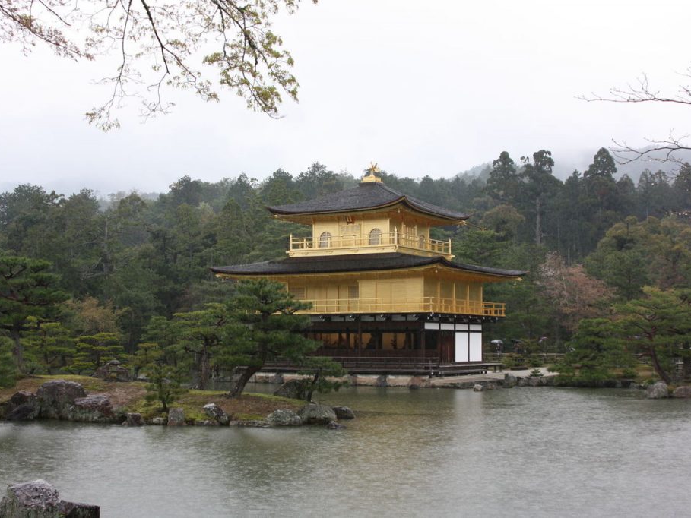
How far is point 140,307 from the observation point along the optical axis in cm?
4350

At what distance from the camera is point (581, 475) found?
39.1ft

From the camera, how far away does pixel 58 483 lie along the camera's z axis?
36.9 ft

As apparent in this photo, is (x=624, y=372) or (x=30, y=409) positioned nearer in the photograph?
(x=30, y=409)

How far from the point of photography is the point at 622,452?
1415 cm

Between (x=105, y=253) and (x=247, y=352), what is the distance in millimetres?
31382

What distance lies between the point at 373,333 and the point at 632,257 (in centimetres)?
1891

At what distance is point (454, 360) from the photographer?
34.6m

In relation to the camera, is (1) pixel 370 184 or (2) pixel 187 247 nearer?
(1) pixel 370 184

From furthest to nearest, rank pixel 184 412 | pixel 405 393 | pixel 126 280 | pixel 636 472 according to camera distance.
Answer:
1. pixel 126 280
2. pixel 405 393
3. pixel 184 412
4. pixel 636 472

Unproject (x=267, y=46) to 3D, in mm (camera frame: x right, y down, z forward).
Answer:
(-752, -2060, 7459)

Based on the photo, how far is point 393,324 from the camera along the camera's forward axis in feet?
111

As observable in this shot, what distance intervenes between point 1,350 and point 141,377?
13.0m

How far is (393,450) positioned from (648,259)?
43390 mm

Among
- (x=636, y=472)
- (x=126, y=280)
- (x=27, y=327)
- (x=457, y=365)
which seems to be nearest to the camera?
(x=636, y=472)

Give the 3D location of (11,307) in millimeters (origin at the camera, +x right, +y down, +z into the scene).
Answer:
(-9711, 1424, 22352)

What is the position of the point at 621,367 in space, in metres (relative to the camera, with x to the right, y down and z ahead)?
(11.46, 4.50, 31.91)

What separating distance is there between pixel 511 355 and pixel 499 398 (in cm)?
1716

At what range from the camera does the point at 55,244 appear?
4407 centimetres

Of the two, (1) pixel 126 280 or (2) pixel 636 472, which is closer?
(2) pixel 636 472

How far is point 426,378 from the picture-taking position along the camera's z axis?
1234 inches

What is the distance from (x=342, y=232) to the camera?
37.0 meters

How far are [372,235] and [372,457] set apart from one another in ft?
76.3
